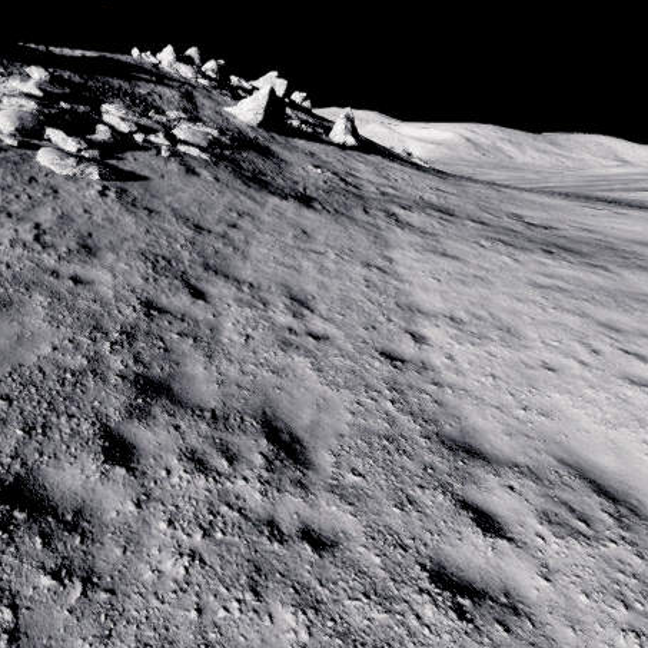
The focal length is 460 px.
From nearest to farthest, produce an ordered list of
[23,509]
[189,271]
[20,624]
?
[20,624], [23,509], [189,271]

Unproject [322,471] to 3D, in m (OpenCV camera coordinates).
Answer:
(-0.03, 1.73, 5.20)

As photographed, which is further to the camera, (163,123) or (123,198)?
(163,123)

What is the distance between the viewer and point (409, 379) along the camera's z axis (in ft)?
24.5

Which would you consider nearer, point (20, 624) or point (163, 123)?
point (20, 624)

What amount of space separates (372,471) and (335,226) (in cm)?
979

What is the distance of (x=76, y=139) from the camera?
13287 mm

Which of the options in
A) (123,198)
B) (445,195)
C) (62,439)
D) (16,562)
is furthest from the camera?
(445,195)

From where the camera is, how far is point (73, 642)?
9.75 feet

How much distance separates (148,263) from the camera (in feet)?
28.7

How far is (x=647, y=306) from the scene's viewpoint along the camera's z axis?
11.6 metres

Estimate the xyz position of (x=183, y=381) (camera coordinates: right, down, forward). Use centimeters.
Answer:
(-194, 80, 605)

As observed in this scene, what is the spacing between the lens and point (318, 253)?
11624mm

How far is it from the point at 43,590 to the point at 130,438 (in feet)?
6.06

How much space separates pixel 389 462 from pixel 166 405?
9.44ft

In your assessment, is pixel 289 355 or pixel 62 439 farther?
pixel 289 355

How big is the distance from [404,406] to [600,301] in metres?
7.31

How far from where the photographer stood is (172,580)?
3.60 m

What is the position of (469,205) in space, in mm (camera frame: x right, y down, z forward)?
(6066, -4910, 21093)

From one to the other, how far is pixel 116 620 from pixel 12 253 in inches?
268

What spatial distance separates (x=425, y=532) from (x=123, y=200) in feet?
33.5

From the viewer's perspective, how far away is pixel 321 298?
9.42 meters

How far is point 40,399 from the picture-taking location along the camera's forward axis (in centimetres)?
494
